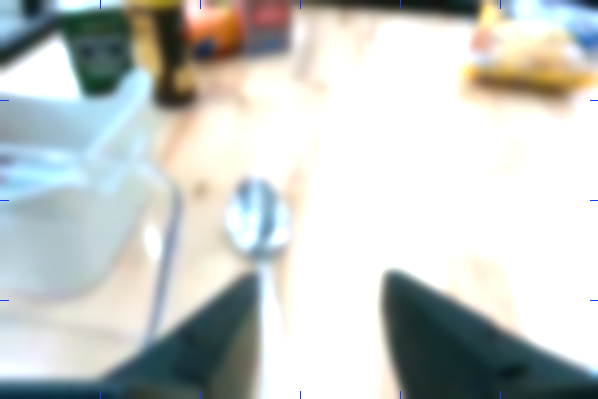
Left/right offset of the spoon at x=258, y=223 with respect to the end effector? My estimate is 0.027 metres to the left.
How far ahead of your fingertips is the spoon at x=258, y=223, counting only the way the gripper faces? Estimated 0.157 metres.
